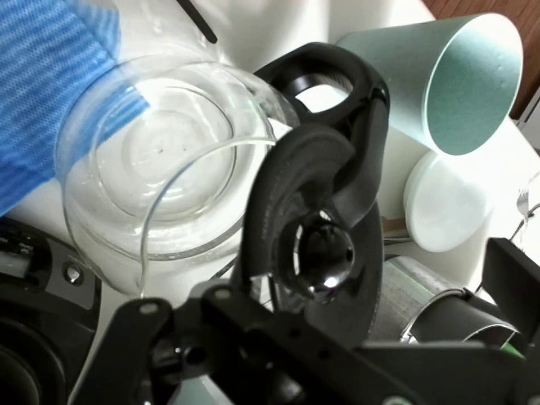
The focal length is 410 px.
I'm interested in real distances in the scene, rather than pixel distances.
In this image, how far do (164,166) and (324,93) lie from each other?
0.475 feet

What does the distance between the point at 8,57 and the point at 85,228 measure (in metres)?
0.11

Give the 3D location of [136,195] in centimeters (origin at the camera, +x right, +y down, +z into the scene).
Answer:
(-9.4, -0.5, 29.8)

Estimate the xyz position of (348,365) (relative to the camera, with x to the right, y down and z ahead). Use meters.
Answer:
(0.015, 0.031, 0.078)

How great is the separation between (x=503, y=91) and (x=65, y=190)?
29.9 cm

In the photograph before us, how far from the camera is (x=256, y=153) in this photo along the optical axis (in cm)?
32.9

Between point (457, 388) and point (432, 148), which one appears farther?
point (432, 148)

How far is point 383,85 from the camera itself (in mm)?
230

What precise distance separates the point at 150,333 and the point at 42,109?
20.8cm

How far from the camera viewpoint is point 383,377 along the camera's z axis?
73 mm

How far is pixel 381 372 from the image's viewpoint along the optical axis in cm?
7.5

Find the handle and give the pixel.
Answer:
[374, 131]

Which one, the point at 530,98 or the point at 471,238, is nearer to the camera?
the point at 471,238

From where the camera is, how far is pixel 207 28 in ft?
0.93

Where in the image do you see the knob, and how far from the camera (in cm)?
(324, 256), 15.8 cm

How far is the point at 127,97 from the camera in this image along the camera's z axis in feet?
0.88

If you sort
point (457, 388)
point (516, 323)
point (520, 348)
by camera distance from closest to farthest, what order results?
point (457, 388), point (516, 323), point (520, 348)

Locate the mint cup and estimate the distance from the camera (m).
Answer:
(400, 79), 0.257 m

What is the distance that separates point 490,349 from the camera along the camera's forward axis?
92 millimetres

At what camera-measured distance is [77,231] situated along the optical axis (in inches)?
10.98
